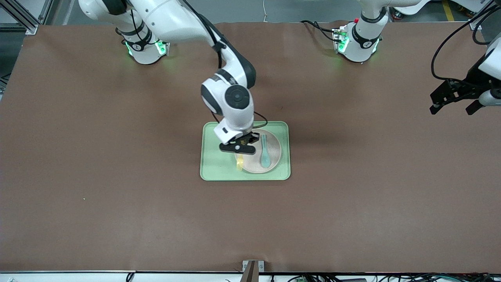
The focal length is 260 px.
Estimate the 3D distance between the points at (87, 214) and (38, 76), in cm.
77.3
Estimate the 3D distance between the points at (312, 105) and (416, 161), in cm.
50.2
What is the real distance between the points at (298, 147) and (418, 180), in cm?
50.8
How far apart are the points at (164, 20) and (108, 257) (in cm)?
88.5
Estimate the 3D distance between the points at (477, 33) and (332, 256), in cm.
137.1
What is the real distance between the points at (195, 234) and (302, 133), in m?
0.621
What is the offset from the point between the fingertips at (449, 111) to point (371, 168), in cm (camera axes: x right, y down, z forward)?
0.2, 19.2, 43.4
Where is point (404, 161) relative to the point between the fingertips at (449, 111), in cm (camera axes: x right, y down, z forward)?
14.7, 16.2, 44.4
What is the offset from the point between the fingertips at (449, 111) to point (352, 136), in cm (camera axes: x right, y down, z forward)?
-5.8, 5.6, 48.8
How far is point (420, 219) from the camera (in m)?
1.016
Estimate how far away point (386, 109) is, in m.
1.192
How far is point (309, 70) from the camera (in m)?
1.270
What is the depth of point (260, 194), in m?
1.064
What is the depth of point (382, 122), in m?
1.172
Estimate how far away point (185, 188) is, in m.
1.083
